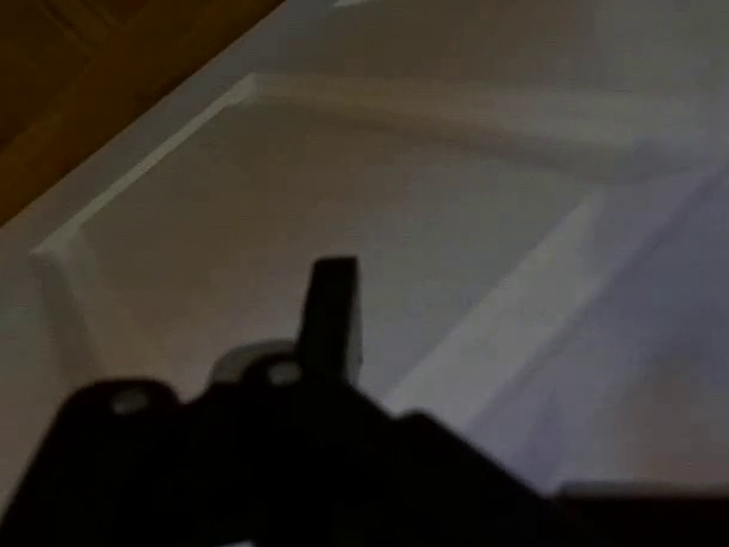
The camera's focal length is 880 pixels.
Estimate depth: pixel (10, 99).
approx. 97.4 centimetres
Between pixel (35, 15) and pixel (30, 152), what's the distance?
approx. 14.8 centimetres
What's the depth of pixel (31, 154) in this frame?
approx. 99.5 centimetres
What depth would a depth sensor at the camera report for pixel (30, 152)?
approx. 99.5 centimetres
